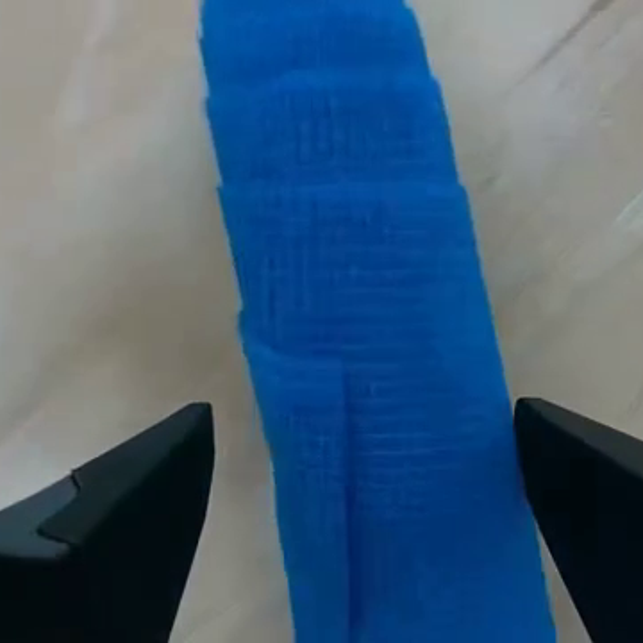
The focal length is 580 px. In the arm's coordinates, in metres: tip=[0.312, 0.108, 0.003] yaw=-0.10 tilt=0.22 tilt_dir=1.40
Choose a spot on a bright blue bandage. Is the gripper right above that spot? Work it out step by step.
Bright blue bandage: at (356, 306)
Going straight down, the gripper lands at: (370, 427)
Gap right in the picture ~ -0.003 m
Gap up in the picture ~ 0.024 m
Picture right, in the arm's axes = (cos(yaw), sin(yaw)) = (cos(-0.10), sin(-0.10)) = (0.995, -0.100)
Picture up, in the arm's axes = (-sin(yaw), cos(yaw)) = (0.100, 0.995)
Move = gap right * picture right + gap up * picture up = -0.003 * (0.995, -0.100) + 0.024 * (0.100, 0.995) = (-0.001, 0.024) m
New position = tip + move = (0.312, 0.108) + (-0.001, 0.024) = (0.311, 0.132) m
Distance to move = sqrt((-0.001)**2 + 0.024**2) = 0.024 m
Lined up (within 0.02 m)? 0.024 >= 0.02, so no
